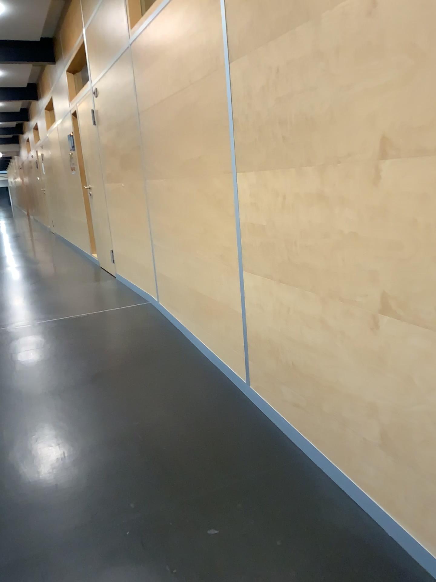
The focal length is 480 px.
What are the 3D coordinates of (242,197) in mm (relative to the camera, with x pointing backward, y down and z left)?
(-2406, -433, -130)

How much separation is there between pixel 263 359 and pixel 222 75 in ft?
4.73

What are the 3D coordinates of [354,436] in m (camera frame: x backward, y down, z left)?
(-1.85, 0.58, -0.53)

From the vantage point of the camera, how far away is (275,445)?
226cm

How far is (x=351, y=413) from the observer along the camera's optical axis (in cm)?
184

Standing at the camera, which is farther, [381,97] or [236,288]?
[236,288]

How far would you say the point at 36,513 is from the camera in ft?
6.18

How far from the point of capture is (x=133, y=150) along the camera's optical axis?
4090 mm

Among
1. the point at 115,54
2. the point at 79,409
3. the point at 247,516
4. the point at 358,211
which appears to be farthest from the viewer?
the point at 115,54

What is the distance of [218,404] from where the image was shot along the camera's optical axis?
8.62ft

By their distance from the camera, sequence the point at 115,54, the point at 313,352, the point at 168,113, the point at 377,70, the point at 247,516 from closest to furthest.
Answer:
the point at 377,70
the point at 247,516
the point at 313,352
the point at 168,113
the point at 115,54

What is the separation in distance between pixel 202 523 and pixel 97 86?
4.38 m

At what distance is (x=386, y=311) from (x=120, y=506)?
126 cm

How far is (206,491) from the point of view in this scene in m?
1.98

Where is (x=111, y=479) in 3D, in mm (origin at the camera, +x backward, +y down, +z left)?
(-2059, 832, 452)

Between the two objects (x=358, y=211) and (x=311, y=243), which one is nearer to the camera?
(x=358, y=211)

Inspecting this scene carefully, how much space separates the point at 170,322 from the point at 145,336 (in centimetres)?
30

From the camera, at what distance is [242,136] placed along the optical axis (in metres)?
2.30

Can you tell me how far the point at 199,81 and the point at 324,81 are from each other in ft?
3.81

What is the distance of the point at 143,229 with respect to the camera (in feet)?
13.9

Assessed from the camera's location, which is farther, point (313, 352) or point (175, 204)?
point (175, 204)

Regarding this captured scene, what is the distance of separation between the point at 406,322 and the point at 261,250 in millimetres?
942

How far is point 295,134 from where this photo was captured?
1902 millimetres
